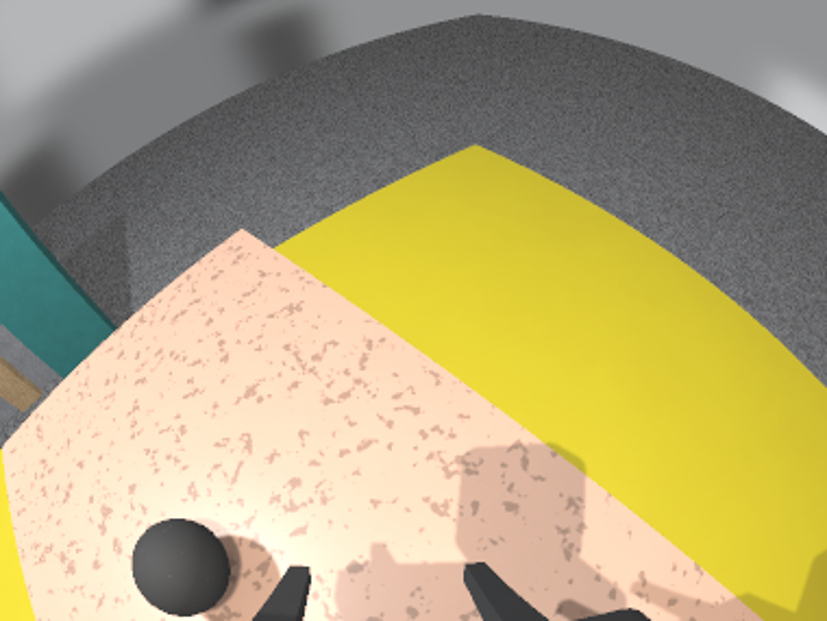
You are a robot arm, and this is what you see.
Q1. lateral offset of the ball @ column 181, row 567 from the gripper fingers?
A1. 11.2 cm to the left.

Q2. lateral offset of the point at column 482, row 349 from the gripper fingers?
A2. 8.7 cm to the right.

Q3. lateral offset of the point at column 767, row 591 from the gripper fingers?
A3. 25.9 cm to the right.

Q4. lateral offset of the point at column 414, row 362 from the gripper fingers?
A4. 3.5 cm to the right.

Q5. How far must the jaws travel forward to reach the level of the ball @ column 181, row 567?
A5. 9.2 cm.

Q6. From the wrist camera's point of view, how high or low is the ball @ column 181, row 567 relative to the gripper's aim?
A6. 4.9 cm down.

